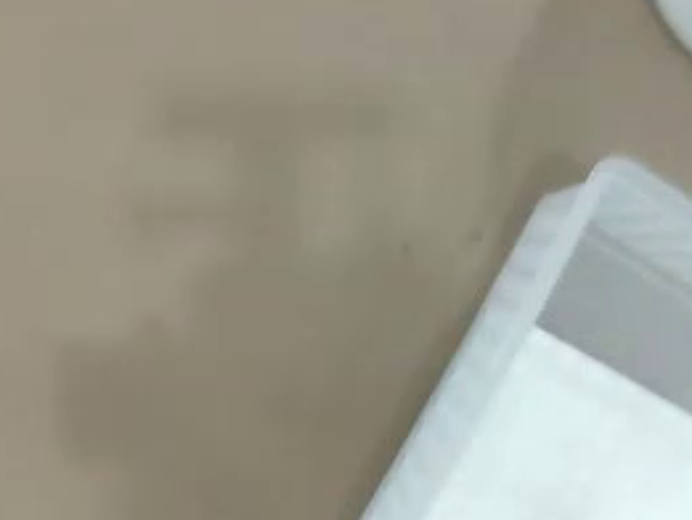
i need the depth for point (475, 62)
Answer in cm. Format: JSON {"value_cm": 34.4}
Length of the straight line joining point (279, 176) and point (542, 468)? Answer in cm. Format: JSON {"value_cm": 14.7}
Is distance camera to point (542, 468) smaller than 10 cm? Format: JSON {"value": false}
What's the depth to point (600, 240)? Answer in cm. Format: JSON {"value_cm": 35.3}
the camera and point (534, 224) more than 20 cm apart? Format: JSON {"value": true}
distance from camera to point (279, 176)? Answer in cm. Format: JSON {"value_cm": 34.0}
